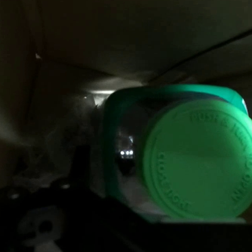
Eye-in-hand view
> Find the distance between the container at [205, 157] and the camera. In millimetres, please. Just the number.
128
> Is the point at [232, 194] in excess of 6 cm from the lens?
yes
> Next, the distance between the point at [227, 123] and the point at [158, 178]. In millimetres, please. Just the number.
39
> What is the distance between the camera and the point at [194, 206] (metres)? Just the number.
0.127
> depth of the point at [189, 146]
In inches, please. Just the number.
5.0
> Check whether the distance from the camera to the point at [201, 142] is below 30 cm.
yes
